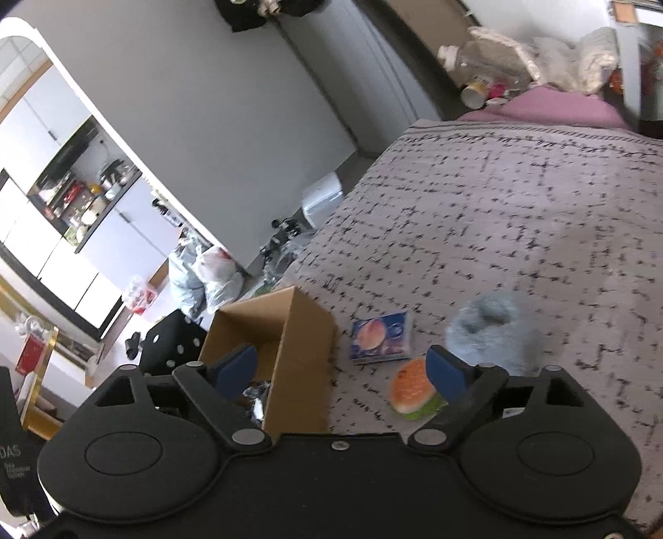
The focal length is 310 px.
farther of the box @ (303,344) and point (177,100)	Point (177,100)
depth of the small printed pack	13.0 inches
depth order point (178,71) vs point (310,393) - farther	Point (178,71)
viewer distance to point (218,295)	55.4 inches
grey plush position in the image	(493,336)
